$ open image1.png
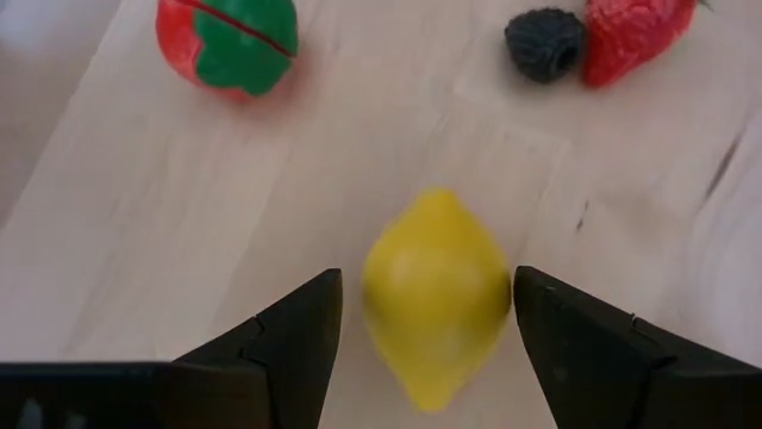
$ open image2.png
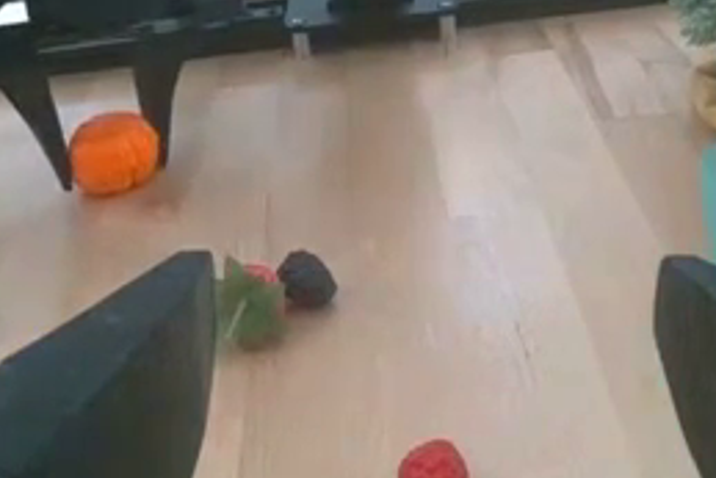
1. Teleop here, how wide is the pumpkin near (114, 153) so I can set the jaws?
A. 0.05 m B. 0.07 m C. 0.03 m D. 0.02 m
A
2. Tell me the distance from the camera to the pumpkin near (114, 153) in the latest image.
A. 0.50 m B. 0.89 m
A
